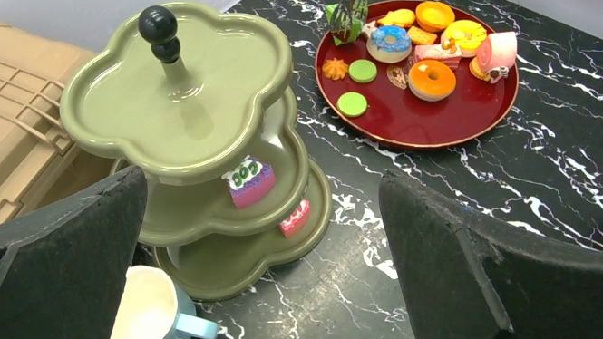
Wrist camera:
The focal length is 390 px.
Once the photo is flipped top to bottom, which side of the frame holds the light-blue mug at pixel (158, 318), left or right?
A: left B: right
A
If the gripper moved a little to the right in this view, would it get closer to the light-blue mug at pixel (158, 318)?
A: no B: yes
A
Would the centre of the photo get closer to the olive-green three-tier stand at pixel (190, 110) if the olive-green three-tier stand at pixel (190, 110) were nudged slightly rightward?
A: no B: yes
B
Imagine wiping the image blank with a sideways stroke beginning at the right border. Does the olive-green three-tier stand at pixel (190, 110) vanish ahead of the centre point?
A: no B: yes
A
